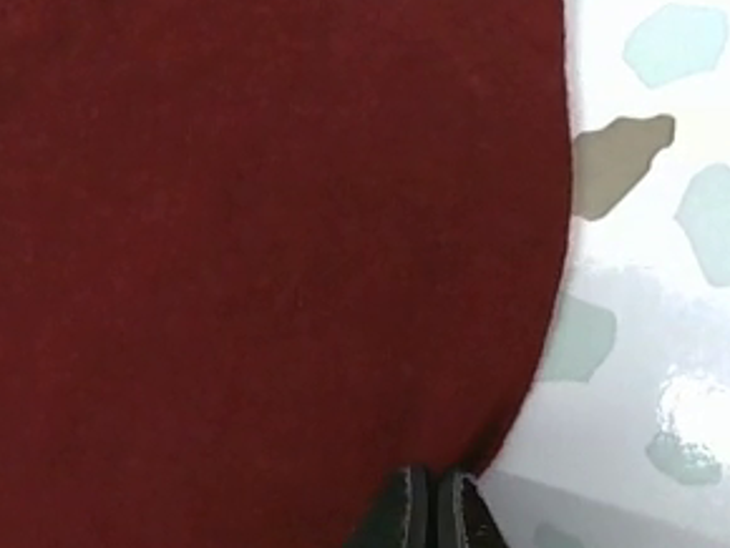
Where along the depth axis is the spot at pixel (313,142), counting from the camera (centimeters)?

approximately 15.6 centimeters

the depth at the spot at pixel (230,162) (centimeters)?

approximately 15.8 centimeters

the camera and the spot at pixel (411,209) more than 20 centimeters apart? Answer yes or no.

no

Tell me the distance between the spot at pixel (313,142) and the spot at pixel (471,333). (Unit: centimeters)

approximately 3.8 centimeters

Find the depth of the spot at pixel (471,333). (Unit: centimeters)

approximately 15.0 centimeters

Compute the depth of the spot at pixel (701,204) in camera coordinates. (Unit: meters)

approximately 0.146 meters

